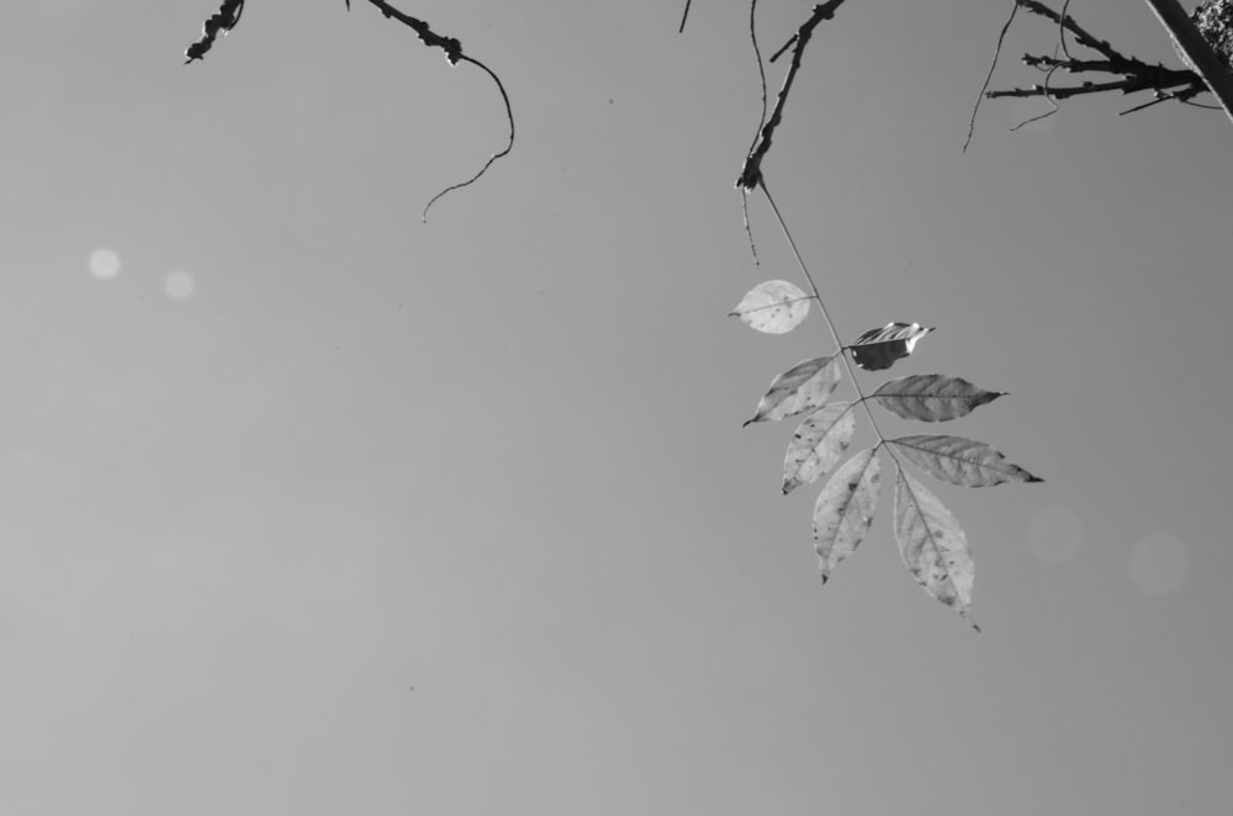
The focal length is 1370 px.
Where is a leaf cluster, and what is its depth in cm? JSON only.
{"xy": [864, 470], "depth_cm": 47.0}
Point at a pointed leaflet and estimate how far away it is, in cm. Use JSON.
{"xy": [933, 545], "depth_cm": 44.6}
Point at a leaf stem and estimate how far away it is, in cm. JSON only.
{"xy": [825, 314], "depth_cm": 50.4}
